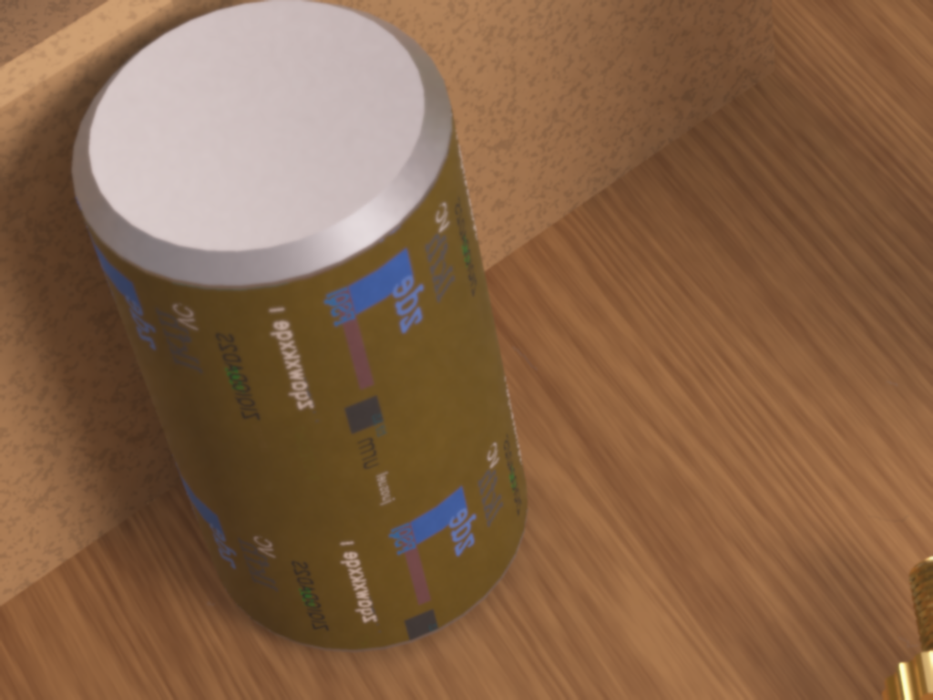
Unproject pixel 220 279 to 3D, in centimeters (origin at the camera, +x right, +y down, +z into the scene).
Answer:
(-4.0, -1.2, 42.7)

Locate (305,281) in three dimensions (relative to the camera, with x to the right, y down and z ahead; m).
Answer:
(-0.026, -0.011, 0.428)

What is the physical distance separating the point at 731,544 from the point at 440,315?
0.10m

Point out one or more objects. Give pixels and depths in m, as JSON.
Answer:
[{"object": "can", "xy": [311, 316], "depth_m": 0.435}]

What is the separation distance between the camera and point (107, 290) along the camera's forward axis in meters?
0.50

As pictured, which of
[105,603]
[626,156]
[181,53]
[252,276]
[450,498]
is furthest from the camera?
[626,156]

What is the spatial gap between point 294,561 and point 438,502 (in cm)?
3.0

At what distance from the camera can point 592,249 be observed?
1.893 feet

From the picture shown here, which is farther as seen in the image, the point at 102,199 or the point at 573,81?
the point at 573,81

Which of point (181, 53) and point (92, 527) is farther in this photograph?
point (92, 527)

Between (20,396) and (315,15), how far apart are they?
0.10 meters

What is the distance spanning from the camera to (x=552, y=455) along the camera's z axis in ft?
1.78

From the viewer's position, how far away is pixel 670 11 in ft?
1.85

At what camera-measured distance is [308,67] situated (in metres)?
0.45

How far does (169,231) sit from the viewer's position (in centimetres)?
43.1

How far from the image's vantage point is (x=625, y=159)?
23.09 inches

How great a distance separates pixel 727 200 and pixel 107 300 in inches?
5.93

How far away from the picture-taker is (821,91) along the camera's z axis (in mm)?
597
